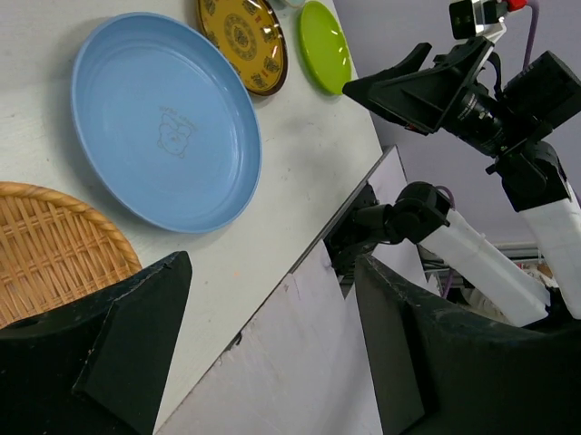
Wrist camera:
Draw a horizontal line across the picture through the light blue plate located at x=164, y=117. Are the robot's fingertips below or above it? In the picture, the robot's fingertips are below the light blue plate located at x=164, y=117.
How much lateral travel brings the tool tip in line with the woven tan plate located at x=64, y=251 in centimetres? About 14.6cm left.
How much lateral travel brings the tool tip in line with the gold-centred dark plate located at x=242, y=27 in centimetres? About 4.8cm left.
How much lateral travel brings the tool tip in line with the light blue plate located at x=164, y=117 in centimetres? About 10.9cm left.
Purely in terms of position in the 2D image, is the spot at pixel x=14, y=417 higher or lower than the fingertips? The spot at pixel x=14, y=417 is lower in the 2D image.
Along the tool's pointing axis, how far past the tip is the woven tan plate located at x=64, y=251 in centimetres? About 5.4cm, forward only.
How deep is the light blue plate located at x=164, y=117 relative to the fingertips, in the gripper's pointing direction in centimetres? Roughly 20.8cm ahead of the tips.
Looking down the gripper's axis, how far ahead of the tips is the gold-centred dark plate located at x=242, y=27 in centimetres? Approximately 38.2cm.
